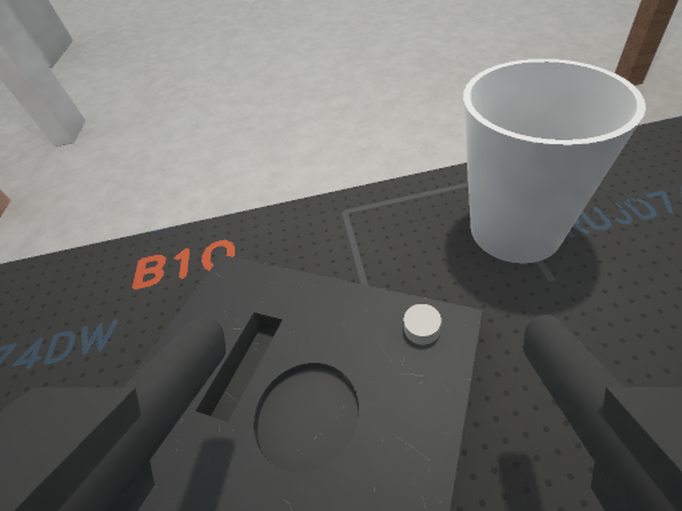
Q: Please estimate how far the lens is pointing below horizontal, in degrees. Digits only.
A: 48
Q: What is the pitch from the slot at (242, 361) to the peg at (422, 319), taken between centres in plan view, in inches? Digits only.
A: 3
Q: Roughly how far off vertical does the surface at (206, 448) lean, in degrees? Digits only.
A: 90
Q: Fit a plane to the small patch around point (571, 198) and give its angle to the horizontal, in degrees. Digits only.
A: 82
